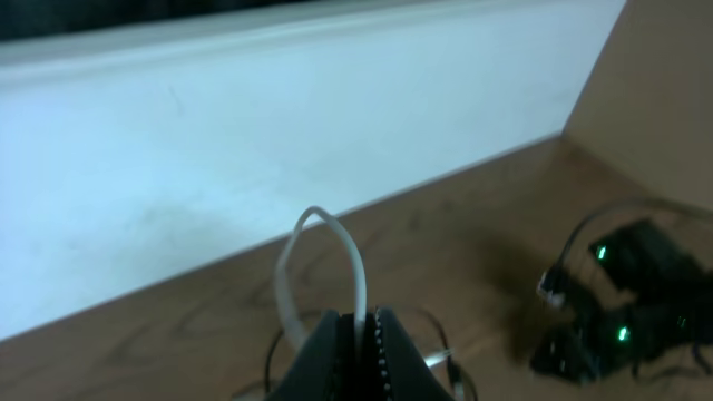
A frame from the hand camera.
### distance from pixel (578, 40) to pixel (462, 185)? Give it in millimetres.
387

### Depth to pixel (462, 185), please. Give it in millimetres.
812

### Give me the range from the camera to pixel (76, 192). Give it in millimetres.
441

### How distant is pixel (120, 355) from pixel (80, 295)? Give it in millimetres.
114

